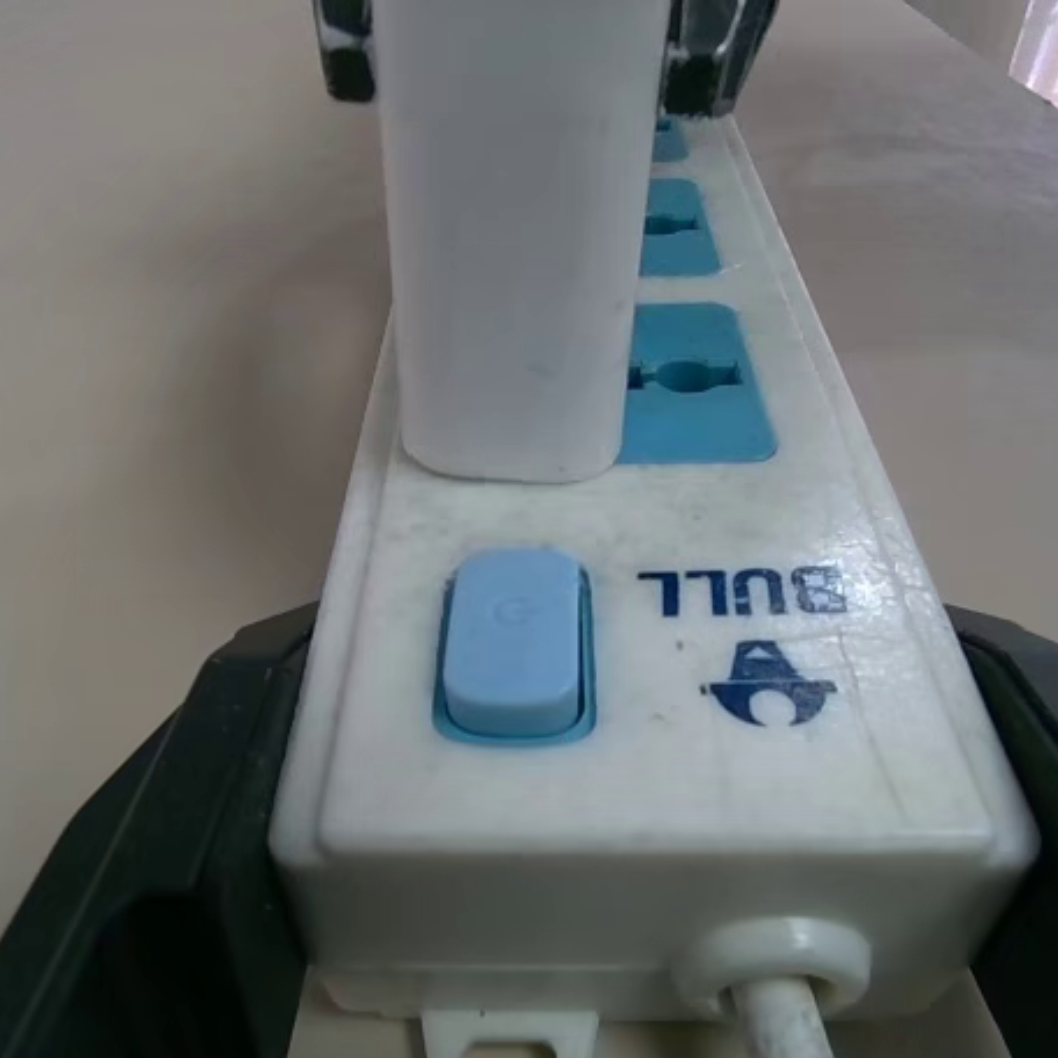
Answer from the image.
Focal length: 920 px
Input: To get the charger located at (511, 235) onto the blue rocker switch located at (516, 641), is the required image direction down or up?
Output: down
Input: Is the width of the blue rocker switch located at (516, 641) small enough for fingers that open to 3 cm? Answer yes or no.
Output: Yes
